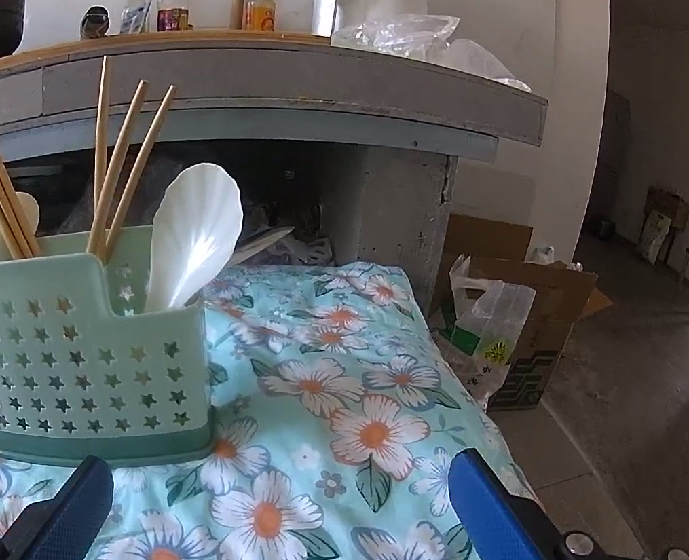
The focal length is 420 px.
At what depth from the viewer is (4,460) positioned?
194mm

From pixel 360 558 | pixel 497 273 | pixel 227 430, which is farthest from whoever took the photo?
pixel 497 273

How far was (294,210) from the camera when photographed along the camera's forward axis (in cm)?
77.2

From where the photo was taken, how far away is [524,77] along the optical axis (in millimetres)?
1043

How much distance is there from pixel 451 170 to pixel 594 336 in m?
1.609

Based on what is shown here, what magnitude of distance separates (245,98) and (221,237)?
0.814ft

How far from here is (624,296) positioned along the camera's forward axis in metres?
2.322

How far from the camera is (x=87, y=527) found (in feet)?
0.229

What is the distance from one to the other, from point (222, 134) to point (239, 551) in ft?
1.371

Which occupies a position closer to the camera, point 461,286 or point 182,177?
point 182,177

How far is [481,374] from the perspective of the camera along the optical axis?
2.365ft

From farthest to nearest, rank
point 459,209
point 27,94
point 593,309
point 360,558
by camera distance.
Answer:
point 459,209
point 593,309
point 27,94
point 360,558

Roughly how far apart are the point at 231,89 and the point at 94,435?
34.5 cm

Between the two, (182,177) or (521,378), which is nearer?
(182,177)

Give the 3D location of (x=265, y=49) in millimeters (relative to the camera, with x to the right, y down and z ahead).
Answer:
(-70, -242, 381)

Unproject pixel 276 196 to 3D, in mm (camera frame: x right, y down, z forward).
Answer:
(-127, -163, 790)

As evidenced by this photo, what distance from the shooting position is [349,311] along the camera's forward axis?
1.454 ft

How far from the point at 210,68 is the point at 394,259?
0.346m

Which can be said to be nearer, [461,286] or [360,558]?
[360,558]

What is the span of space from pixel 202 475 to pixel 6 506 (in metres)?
0.133

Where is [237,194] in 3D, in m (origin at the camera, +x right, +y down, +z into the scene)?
(-0.055, -0.046, 0.212)

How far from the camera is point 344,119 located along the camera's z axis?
0.470m

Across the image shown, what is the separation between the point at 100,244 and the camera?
0.222m
